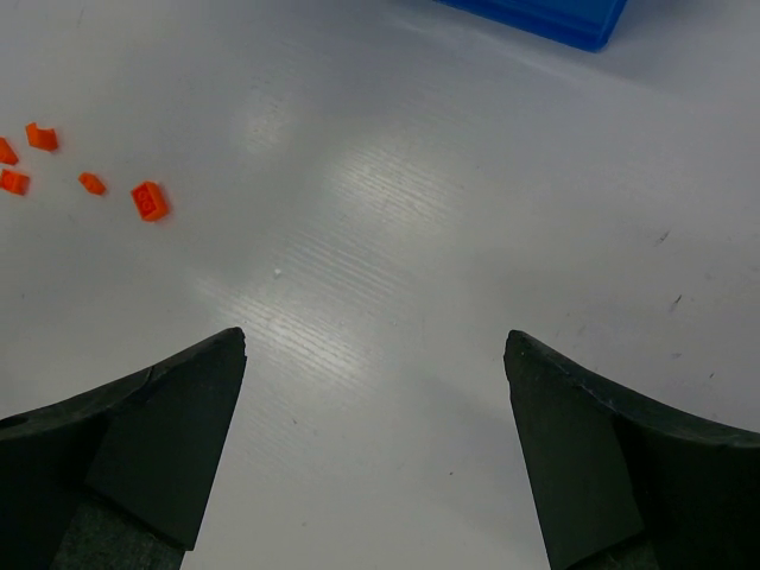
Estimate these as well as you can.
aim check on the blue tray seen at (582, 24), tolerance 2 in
no
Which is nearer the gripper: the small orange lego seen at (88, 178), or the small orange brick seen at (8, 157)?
the small orange lego
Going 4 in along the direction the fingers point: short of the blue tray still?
yes
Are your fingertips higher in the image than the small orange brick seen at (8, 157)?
no
